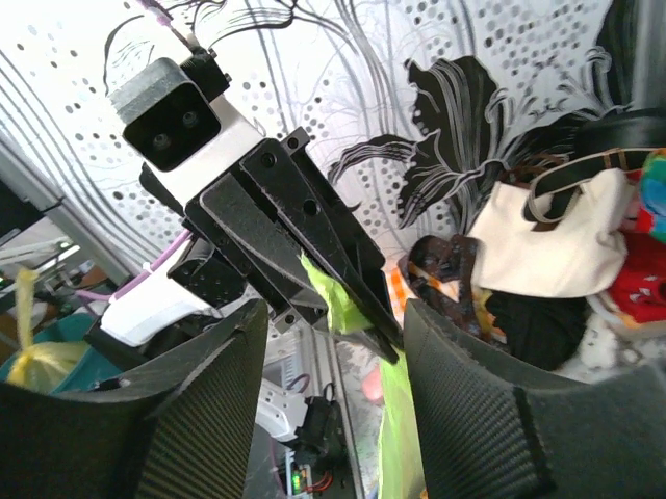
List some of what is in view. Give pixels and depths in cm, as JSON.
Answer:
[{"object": "held handle", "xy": [338, 295], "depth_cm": 17.8}, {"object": "cream tote bag", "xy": [546, 245], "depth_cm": 68.8}]

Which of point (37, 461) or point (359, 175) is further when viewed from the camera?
point (359, 175)

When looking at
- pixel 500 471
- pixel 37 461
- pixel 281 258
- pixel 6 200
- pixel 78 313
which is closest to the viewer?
pixel 37 461

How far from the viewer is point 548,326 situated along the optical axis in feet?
2.178

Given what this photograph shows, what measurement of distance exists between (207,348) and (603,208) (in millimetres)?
663

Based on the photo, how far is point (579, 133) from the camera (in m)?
0.716

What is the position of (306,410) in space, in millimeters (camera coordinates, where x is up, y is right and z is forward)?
(-245, -44, 637)

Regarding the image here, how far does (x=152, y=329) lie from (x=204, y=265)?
0.567ft

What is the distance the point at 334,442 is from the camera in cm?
66.5

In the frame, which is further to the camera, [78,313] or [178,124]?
[78,313]

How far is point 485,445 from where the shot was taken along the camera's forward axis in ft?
0.223

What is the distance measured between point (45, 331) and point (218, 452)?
3.235 ft

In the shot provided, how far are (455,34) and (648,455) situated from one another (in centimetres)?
71.9

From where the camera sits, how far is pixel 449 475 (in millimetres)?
90

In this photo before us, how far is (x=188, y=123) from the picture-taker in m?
0.200

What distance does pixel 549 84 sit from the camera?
2.331 ft

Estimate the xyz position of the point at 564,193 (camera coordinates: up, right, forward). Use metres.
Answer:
(0.105, 0.393, 0.686)

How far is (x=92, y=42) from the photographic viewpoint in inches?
22.19
